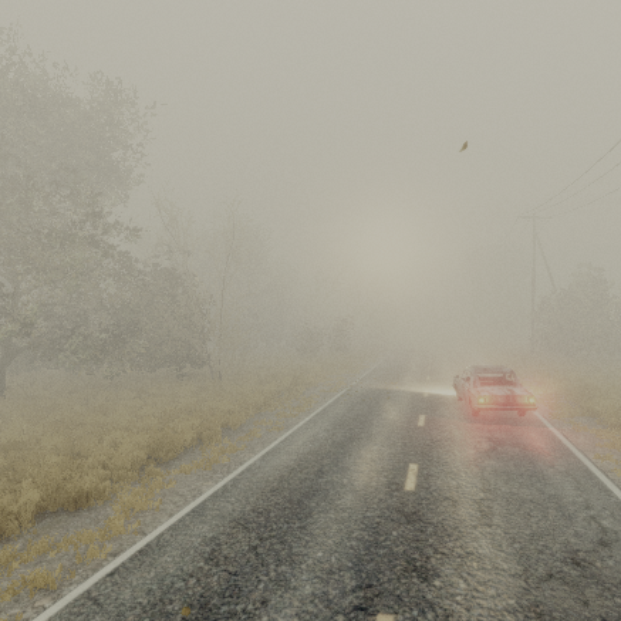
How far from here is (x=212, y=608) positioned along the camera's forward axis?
515 cm

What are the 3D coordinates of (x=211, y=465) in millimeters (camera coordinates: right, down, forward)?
(-2248, 3538, 10915)

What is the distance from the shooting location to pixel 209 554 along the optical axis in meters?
6.35

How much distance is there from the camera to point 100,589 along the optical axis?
227 inches

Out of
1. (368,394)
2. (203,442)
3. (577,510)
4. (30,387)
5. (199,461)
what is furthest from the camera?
(30,387)

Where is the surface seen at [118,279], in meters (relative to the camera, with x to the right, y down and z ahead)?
(-9.19, -1.57, 22.50)

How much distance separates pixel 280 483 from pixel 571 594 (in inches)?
202

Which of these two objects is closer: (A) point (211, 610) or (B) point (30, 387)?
(A) point (211, 610)

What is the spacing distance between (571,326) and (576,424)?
77.7ft

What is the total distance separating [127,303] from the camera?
78.2 feet

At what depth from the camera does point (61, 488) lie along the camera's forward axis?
8592 mm

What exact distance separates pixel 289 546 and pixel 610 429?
11.3 m

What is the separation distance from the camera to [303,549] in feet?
20.7

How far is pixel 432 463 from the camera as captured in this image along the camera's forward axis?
9.60 meters

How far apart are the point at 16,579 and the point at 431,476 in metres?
6.61

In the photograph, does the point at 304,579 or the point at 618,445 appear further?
the point at 618,445

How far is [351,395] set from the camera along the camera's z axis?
18.8 meters

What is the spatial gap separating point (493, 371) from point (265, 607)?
1126 cm

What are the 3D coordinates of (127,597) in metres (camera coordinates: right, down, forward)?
(-2.05, 3.23, 5.52)

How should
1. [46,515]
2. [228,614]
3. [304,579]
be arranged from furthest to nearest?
[46,515] > [304,579] > [228,614]

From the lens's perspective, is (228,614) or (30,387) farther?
(30,387)
